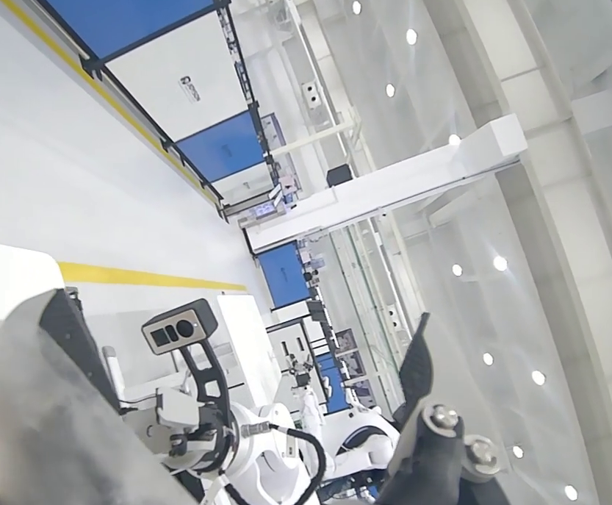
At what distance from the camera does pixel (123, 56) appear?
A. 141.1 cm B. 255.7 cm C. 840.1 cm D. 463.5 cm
B
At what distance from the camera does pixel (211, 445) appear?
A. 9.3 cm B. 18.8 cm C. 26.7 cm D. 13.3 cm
C
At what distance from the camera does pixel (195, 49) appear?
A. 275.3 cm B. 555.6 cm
A
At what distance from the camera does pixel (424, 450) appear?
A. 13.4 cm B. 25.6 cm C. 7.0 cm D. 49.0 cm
C
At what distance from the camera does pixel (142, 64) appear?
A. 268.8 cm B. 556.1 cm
A
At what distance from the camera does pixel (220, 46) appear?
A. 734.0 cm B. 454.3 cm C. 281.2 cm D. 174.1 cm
C
